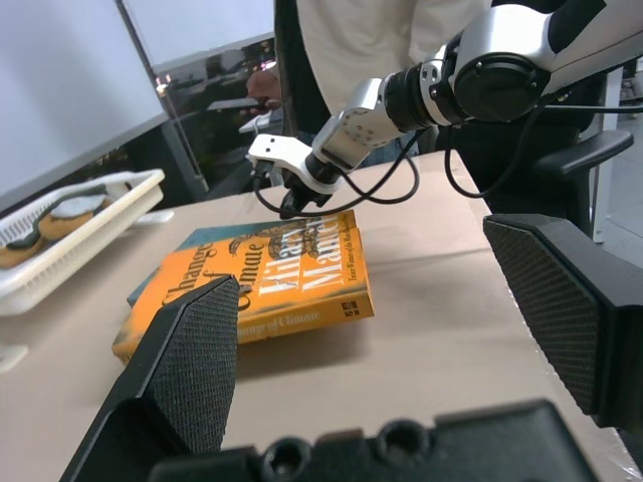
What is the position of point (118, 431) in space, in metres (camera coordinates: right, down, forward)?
(-0.032, 0.030, 0.062)

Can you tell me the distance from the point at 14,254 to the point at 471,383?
57.8 centimetres

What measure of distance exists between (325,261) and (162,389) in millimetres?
288

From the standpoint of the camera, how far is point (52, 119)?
2.896 ft

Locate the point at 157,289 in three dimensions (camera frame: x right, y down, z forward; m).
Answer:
(-0.156, 0.045, 0.375)

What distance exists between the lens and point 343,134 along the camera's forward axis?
0.395 meters

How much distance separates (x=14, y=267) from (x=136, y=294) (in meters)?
0.228

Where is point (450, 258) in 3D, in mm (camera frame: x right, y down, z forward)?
(139, 17, 427)

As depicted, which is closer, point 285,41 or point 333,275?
point 333,275

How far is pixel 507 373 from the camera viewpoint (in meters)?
0.294

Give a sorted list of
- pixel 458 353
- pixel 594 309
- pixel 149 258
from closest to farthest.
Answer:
1. pixel 594 309
2. pixel 458 353
3. pixel 149 258

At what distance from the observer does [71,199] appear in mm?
618

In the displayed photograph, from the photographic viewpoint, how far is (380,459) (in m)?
0.046

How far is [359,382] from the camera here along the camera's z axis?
0.991ft

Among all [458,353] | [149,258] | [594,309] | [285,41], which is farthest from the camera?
[285,41]

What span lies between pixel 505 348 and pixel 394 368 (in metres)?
0.091

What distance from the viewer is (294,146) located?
45.1 cm

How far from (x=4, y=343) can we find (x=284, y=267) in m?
0.355

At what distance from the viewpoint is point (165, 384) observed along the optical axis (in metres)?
0.068

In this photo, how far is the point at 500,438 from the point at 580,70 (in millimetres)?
307

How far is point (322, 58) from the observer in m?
0.791

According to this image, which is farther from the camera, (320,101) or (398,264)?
(320,101)

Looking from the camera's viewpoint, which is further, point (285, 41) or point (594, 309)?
point (285, 41)
